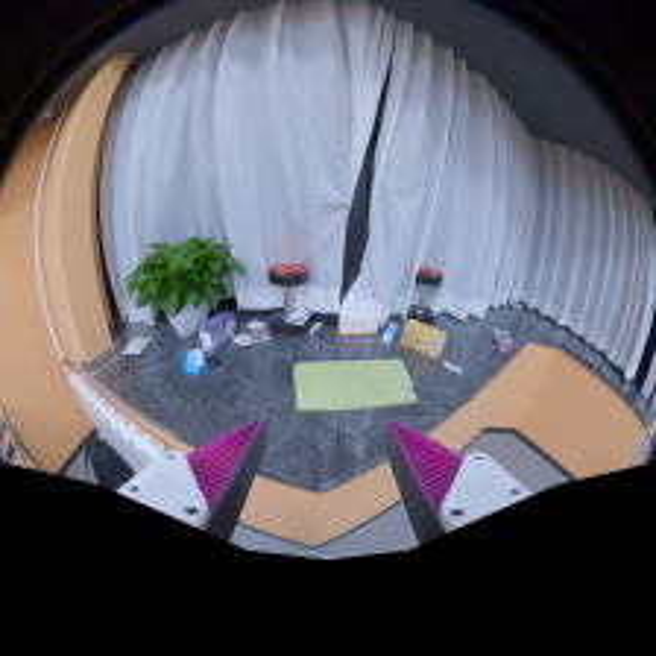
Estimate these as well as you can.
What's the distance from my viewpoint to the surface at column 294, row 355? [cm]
93

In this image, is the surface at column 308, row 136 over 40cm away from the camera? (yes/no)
Yes

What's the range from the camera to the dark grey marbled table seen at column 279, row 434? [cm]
60

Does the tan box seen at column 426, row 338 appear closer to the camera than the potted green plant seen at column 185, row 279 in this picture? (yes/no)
No

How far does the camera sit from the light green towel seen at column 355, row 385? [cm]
77

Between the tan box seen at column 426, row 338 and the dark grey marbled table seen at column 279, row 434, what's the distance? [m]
0.66

